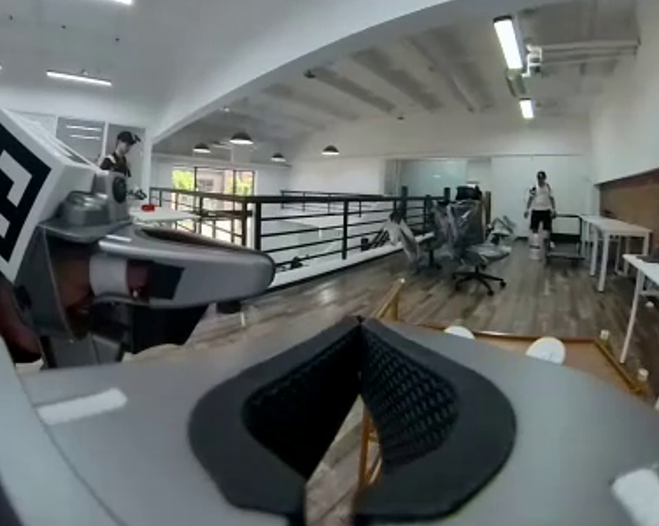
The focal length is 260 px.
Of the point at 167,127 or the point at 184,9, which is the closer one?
the point at 184,9

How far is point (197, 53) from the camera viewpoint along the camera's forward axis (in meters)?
3.174

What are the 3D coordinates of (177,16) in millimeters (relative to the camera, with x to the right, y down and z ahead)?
(-2407, -3351, 2547)

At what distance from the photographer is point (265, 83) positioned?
214.8cm

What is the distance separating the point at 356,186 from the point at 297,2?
370.8 cm

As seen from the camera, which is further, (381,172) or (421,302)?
(381,172)

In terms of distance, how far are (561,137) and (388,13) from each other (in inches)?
201.88

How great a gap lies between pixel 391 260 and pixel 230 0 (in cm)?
446.8

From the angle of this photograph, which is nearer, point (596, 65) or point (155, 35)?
point (596, 65)

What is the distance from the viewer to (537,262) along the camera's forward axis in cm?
370.8

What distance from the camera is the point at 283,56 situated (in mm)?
1758

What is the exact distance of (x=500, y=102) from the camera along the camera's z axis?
4.234 meters

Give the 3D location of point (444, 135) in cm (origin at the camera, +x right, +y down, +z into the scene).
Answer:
(258.4, -277.1, 509.0)

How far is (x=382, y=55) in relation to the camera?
11.160 feet

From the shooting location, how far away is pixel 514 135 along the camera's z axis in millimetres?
4268

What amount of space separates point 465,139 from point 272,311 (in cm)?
525.9

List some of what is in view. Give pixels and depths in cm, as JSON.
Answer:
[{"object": "slippers", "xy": [545, 351], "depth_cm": 61.3}]

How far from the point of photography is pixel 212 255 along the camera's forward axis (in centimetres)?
14.9
